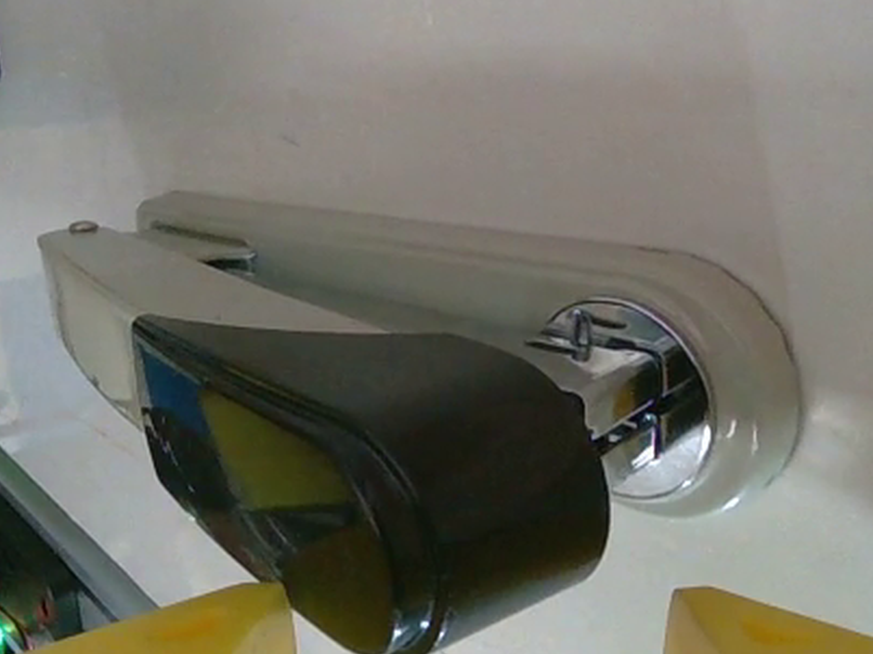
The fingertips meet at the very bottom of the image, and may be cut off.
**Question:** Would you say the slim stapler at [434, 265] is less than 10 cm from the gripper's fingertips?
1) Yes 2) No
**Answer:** 1

